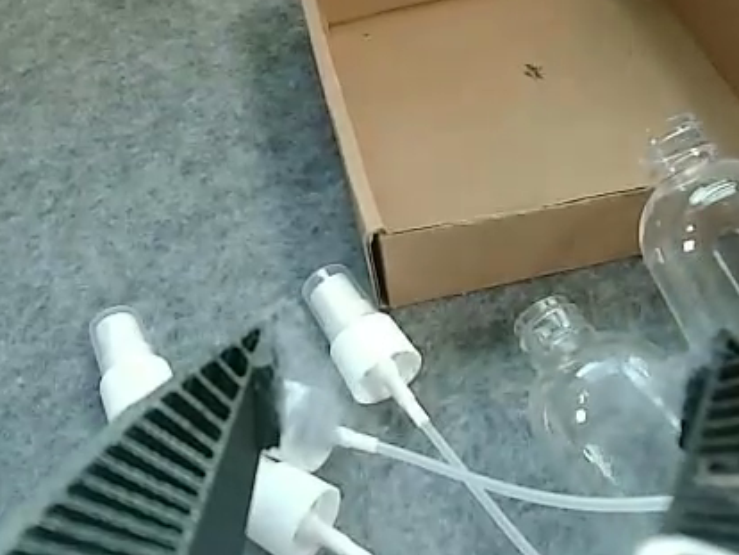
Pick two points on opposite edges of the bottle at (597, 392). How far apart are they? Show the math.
Real size ≈ 4.8 cm
Edges: (593, 492), (600, 332)
Size in pixels = sqrt((600 - 593)^2 + (492 - 332)^2) = 160 px
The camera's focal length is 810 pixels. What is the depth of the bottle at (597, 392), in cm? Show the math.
Depth = focal length * real size / size in pixels = 810 * 4.8 / 160 = 24.3 cm
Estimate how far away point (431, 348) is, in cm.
24.8
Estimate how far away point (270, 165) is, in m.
0.305
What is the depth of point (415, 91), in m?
0.314
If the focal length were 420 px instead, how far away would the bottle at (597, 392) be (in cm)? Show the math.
Depth = focal length * real size / size in pixels = 420 * 4.8 / 160 = 12.6 cm
